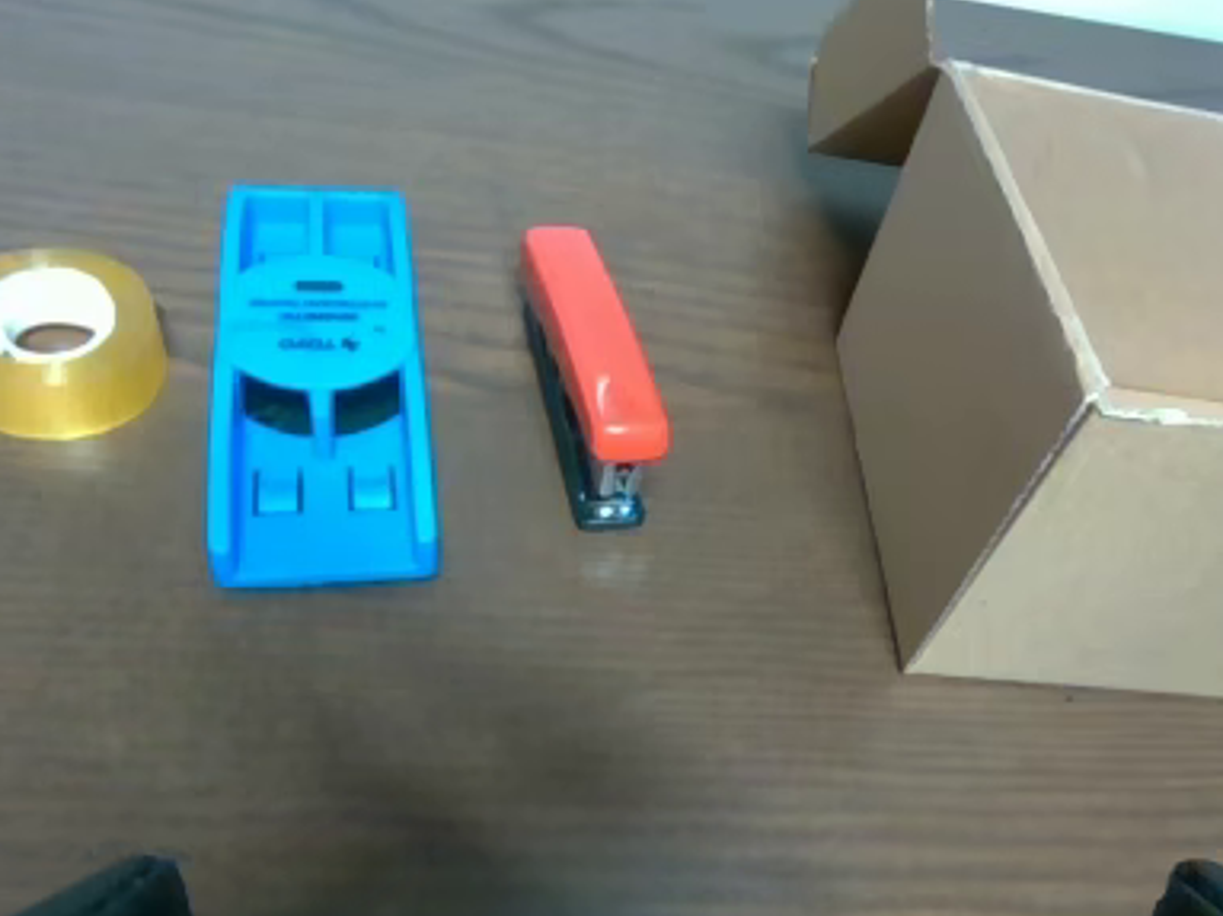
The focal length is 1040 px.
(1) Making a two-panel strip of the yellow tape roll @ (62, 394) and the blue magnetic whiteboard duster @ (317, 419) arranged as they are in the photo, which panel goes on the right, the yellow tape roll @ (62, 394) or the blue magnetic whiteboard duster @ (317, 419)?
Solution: the blue magnetic whiteboard duster
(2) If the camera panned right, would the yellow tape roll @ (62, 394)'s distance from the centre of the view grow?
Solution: yes
